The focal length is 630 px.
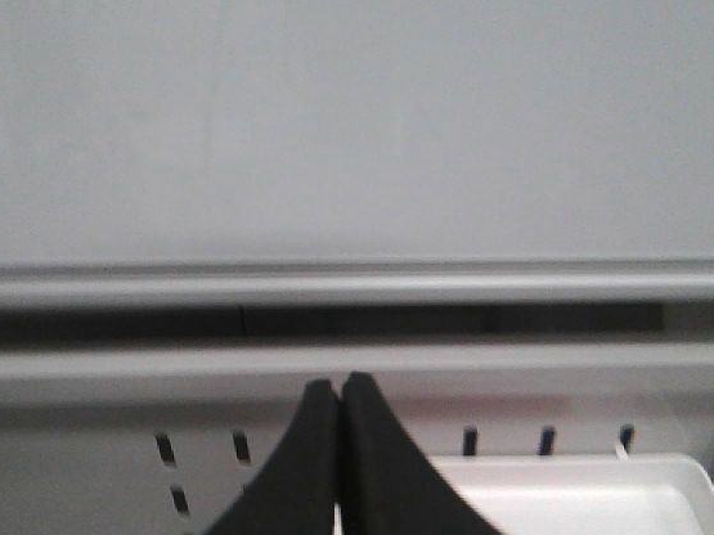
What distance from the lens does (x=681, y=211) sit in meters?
0.257

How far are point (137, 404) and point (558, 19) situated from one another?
0.259 m

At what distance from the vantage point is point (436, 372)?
299 millimetres

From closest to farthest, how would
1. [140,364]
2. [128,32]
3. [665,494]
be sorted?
1. [128,32]
2. [140,364]
3. [665,494]

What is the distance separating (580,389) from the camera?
0.314 m

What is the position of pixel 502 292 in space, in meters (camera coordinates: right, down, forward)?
(0.062, 0.011, 0.270)

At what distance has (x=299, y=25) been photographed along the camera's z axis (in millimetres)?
209

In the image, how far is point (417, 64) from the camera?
21.8 cm

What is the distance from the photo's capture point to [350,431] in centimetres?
9.2

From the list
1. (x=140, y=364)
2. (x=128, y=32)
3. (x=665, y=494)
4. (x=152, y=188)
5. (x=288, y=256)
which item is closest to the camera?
(x=128, y=32)

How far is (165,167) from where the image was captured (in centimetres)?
23.9

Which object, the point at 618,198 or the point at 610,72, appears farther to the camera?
the point at 618,198

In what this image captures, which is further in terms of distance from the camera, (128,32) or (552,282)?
(552,282)

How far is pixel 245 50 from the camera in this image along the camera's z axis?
0.701ft

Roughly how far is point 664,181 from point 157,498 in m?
0.308

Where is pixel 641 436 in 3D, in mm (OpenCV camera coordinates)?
(151, 90, 342)

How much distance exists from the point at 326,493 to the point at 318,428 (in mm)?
16

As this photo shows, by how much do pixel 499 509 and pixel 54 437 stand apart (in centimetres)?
23.4

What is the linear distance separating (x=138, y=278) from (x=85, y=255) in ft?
0.076

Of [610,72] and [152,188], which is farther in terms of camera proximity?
[152,188]

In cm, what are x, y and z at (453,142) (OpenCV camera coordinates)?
(3.6, -4.7, 23.6)

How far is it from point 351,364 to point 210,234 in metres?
0.091

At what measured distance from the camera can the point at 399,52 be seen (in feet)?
0.707
